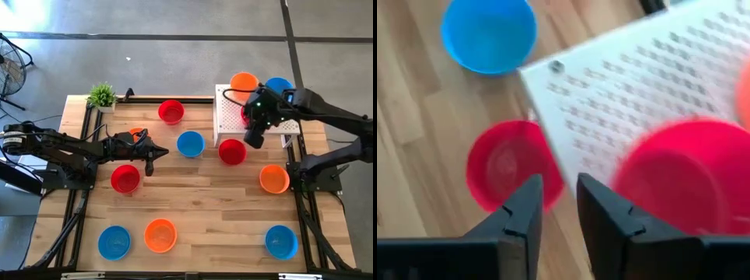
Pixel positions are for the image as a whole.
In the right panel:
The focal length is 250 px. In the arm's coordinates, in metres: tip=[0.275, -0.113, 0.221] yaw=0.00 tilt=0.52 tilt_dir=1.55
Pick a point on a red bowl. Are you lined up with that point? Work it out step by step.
Red bowl: pixel (695, 175)
Spot straight below the gripper: (543, 182)
Error right in the picture ~ 0.106 m
Error up in the picture ~ 0.004 m
Picture right, in the arm's axes = (cos(yaw), sin(yaw)) = (cos(0.00), sin(0.00)) = (1.000, 0.000)
Picture up, in the arm's axes = (-sin(yaw), cos(yaw)) = (0.000, 1.000)
Move = error right * picture right + error up * picture up = 0.106 * (1.000, 0.000) + 0.004 * (0.000, 1.000) = (0.106, 0.004) m
Goal = tip + move = (0.275, -0.113) + (0.106, 0.004) = (0.381, -0.109) m
Length of the move = sqrt(0.106**2 + 0.004**2) = 0.106 m
Lined up (within 0.02 m)? 0.106 >= 0.02, so no
